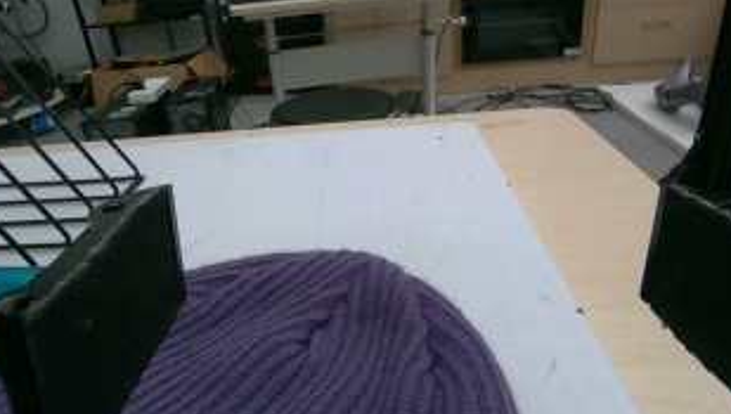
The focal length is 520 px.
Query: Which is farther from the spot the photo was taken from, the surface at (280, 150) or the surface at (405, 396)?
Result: The surface at (280, 150).
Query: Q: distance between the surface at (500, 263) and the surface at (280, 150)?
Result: 22.5 centimetres.
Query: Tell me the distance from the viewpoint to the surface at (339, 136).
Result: 44.3 centimetres.
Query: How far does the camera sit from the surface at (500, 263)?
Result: 26.5 centimetres.
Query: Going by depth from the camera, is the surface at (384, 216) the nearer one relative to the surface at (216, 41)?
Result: Yes.
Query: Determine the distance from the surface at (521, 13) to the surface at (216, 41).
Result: 175.5 centimetres.
